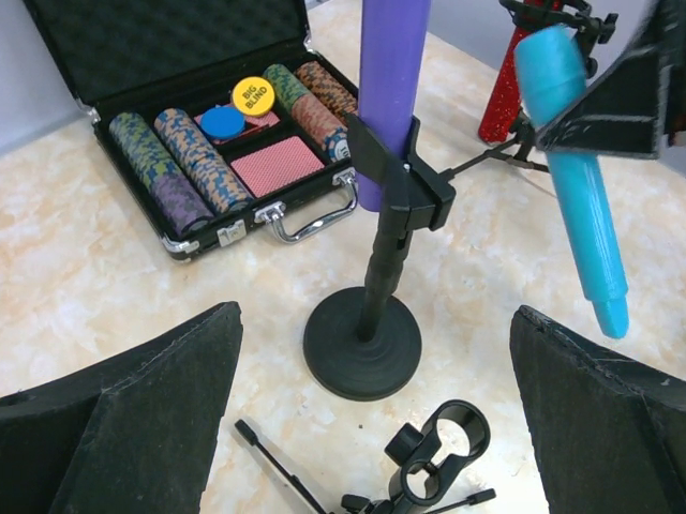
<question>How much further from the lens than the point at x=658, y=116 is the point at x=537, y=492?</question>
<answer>The gap is 11.4 centimeters.</answer>
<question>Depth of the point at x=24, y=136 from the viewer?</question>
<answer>Around 56.1 centimeters.</answer>
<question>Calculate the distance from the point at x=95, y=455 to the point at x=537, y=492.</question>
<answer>It's about 39.5 centimeters.</answer>
